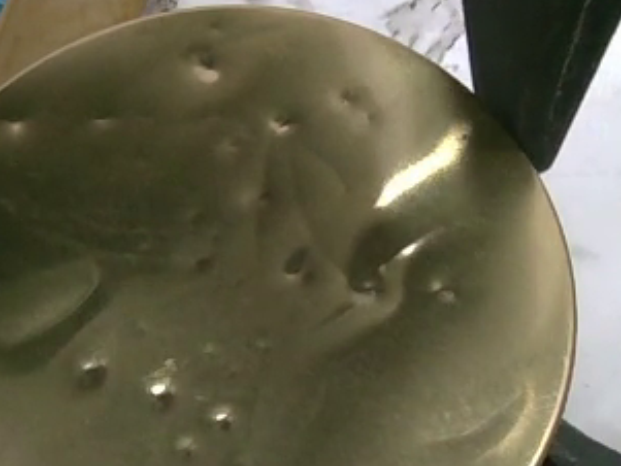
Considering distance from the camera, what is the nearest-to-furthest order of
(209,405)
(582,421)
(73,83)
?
1. (209,405)
2. (73,83)
3. (582,421)

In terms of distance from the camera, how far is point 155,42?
0.354ft

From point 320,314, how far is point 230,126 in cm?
2.7

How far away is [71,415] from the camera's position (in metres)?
0.08

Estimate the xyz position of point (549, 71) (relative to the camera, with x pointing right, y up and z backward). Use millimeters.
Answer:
(27, 18, -92)

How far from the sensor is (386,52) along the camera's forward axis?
0.11 m

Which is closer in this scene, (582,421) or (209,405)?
(209,405)

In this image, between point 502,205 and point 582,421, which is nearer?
point 502,205

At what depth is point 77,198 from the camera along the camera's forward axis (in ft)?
0.32

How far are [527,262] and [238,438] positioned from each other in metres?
0.04

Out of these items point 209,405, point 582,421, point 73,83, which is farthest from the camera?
point 582,421

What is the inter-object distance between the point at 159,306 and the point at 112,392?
0.036ft

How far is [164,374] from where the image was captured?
8.6 centimetres

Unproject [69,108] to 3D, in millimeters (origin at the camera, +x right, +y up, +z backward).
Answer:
(-31, 16, -103)

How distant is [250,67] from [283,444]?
4.9 centimetres

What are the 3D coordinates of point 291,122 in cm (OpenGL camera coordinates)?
(-0.2, 1.4, -10.2)

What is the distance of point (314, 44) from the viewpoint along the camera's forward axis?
10.7 cm

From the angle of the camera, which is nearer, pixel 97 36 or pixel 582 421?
pixel 97 36

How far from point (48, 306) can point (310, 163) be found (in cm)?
3.5

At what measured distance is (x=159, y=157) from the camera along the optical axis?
99 millimetres

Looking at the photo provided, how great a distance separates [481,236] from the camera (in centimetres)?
9.4

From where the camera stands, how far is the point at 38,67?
0.11 meters

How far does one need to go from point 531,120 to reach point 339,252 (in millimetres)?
29
